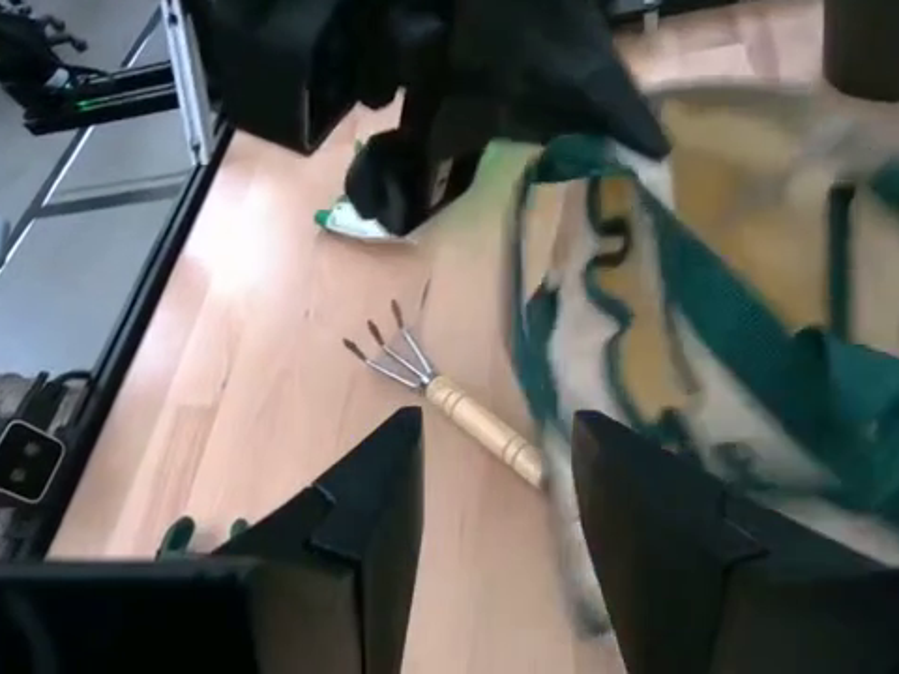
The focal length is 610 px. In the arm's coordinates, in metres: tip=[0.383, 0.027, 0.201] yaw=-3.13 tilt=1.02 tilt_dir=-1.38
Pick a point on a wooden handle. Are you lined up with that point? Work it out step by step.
Wooden handle: at (508, 446)
Going straight down, the gripper lands at: (597, 646)
Offset right in the picture ≈ -0.034 m
Offset up in the picture ≈ 0.100 m
Picture right, in the arm's axes = (cos(yaw), sin(yaw)) = (cos(-3.13), sin(-3.13)) = (-1.000, -0.012)
Picture up, in the arm's axes = (-sin(yaw), cos(yaw)) = (0.012, -1.000)
Move = offset right * picture right + offset up * picture up = -0.034 * (-1.000, -0.012) + 0.100 * (0.012, -1.000) = (0.035, -0.100) m
New position = tip + move = (0.383, 0.027) + (0.035, -0.100) = (0.418, -0.073) m
Distance to move = sqrt(0.035^2 + (-0.100)^2) = 0.106 m
Lined up (within 0.02 m)? 0.106 >= 0.02, so no
